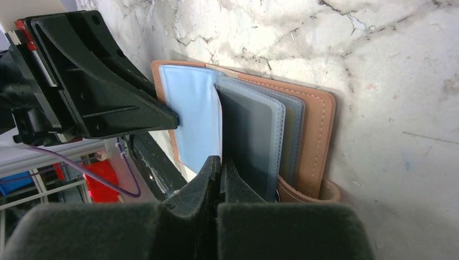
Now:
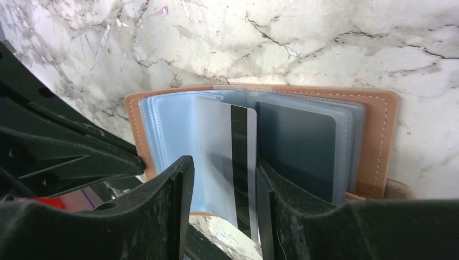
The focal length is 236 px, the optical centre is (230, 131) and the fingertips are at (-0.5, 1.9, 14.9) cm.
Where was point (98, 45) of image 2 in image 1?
[144, 23]
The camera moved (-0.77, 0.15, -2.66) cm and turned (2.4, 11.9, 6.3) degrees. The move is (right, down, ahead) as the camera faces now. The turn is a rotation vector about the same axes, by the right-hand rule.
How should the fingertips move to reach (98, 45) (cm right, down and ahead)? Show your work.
Match in image 1: (144, 23)
Lens distortion: small
Corrected for the turn = (144, 23) rotated by (-2.4, -11.9, -6.3) degrees = (73, 37)
Parallax in x = 73 - 98 = -25 px
Pixels from centre = 73 - 230 = -157 px
Depth = (focal length · move right - pixels from centre · move ahead) / parallax = (236 · (-0.77) - (-157) · (-2.66)) / (-25) = (-181.72 - 417.62) / (-25) = -599.34 / (-25) = 24.0 cm
Right of the camera ≈ -13.6 cm
Down from the camera ≈ -8.8 cm
Offset = (right, down, depth) - fingertips = (-13.6, -8.8, 24.0) - (-0.5, 1.9, 14.9) = (-13.1, -10.7, 9.1) cm
If I closed now, would that point be between the fingertips? no
